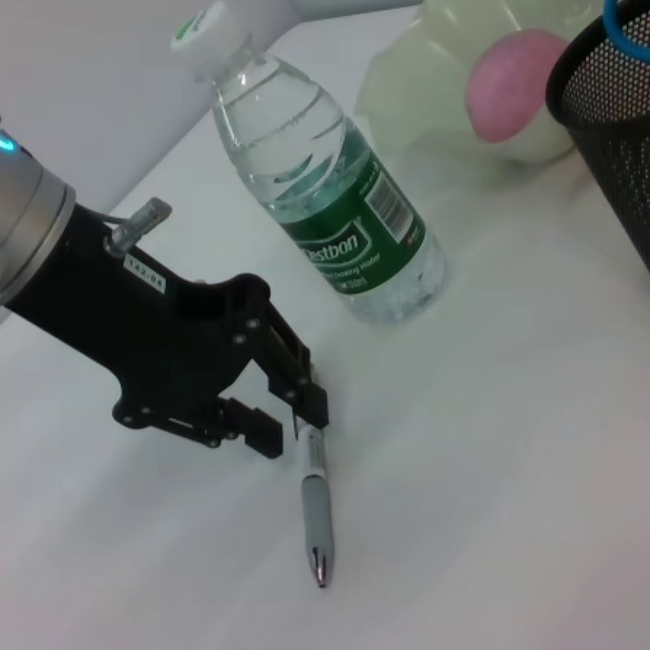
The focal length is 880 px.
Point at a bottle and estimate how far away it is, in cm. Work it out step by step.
Location: (330, 192)
Endpoints: (190, 22), (425, 307)
Size in pixels = sqrt((425 - 190)**2 + (307 - 22)**2) = 369 px
True size ~ 18.1 cm
Distance from the camera = focal length * true size / size in pixels = 880 * 18.1 / 369 = 43.2 cm
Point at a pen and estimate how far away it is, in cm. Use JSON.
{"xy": [316, 511], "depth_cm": 38.9}
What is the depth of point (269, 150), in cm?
40.1
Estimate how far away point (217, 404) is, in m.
0.404
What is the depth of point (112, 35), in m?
0.847
